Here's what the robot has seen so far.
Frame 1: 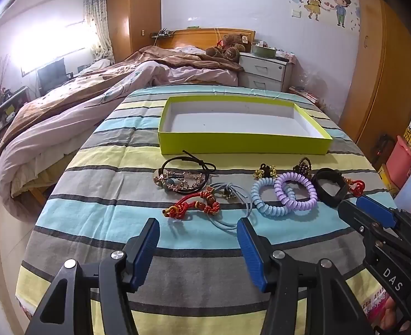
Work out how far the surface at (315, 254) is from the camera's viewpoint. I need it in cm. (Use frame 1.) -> As far as I can tell, the surface at (315, 254) is 12.4 cm from the camera.
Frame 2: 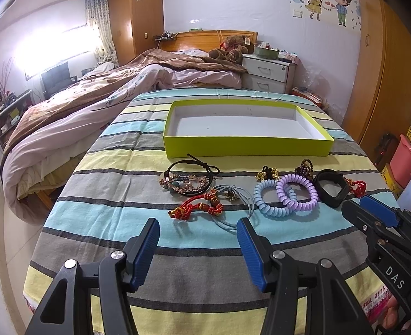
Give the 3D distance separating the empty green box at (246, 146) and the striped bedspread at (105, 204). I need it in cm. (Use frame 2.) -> The real-world distance between the empty green box at (246, 146) and the striped bedspread at (105, 204) is approximately 19.6 cm.
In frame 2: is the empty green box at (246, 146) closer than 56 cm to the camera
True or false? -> True
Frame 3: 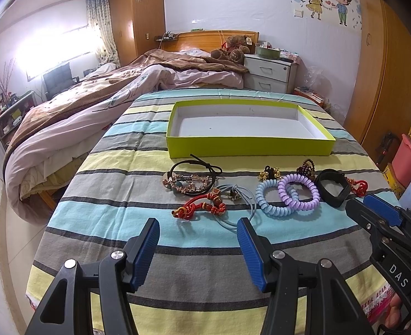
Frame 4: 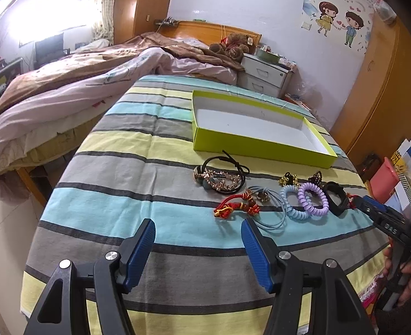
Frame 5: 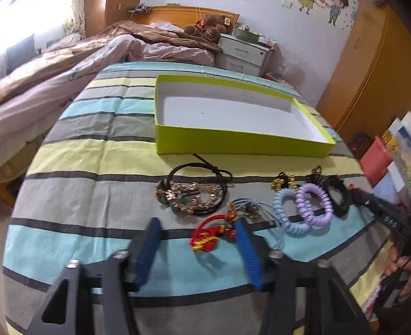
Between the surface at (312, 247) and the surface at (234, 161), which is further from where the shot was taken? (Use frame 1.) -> Between the surface at (234, 161) and the surface at (312, 247), the object deeper in the scene is the surface at (234, 161).
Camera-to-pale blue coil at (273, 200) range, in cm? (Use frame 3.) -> The distance between the lens and the pale blue coil at (273, 200) is 18.3 cm.
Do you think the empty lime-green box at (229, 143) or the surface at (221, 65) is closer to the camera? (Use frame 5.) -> Between the empty lime-green box at (229, 143) and the surface at (221, 65), the one closer to the camera is the empty lime-green box at (229, 143).
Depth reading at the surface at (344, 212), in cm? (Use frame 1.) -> The depth at the surface at (344, 212) is 11.7 cm.
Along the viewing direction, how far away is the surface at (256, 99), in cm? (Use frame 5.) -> As far as I can tell, the surface at (256, 99) is 30.4 cm from the camera.
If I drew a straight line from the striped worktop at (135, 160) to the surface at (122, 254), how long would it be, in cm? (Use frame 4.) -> A string stretched from the striped worktop at (135, 160) to the surface at (122, 254) would measure 13.3 cm.
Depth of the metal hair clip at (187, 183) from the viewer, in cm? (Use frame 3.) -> As far as I can tell, the metal hair clip at (187, 183) is 19.9 cm from the camera.
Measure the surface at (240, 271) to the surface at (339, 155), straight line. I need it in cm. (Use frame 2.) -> The distance separating the surface at (240, 271) and the surface at (339, 155) is roughly 28.6 cm.
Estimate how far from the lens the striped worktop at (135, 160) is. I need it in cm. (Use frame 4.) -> The estimated depth of the striped worktop at (135, 160) from the camera is 18.6 cm.
